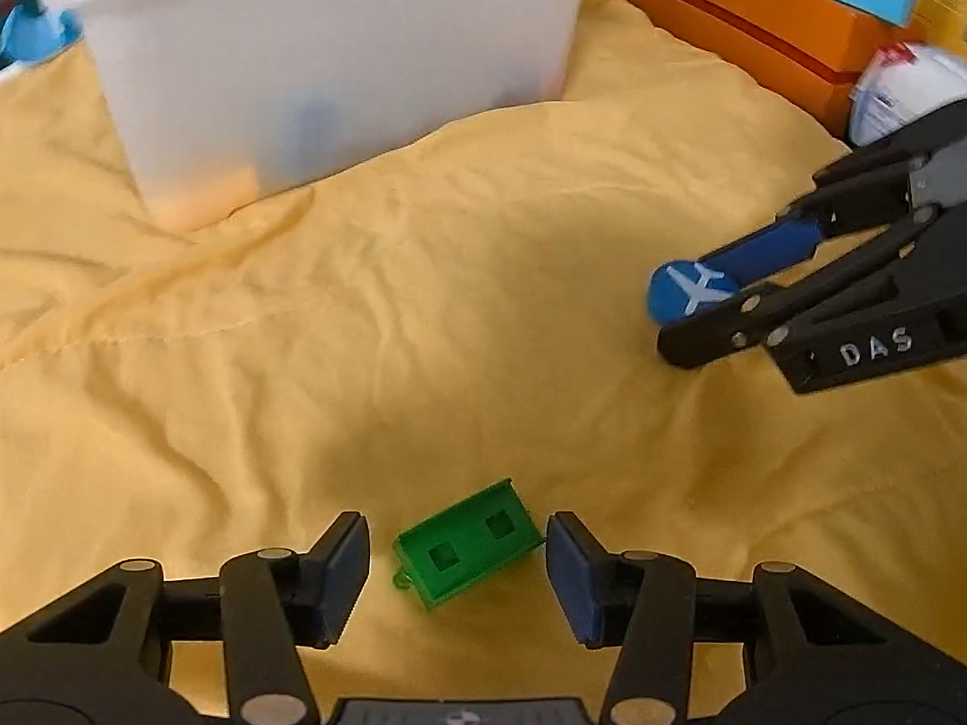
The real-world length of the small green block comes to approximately 4.1cm.
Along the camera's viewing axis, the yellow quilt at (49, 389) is 19.7cm out.
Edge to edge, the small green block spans 2.1cm.
